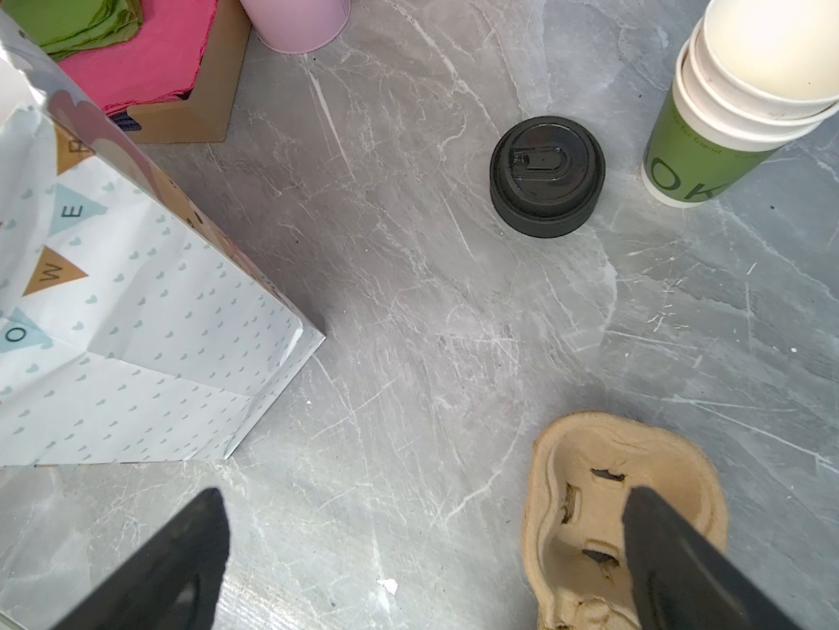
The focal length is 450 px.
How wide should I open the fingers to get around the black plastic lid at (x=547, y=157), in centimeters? Approx. 8.7 cm
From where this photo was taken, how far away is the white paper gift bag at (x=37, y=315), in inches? Approx. 5.9 in
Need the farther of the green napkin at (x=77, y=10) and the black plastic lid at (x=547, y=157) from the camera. The green napkin
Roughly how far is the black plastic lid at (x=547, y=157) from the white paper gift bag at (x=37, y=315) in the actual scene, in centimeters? Approx. 31.2 cm
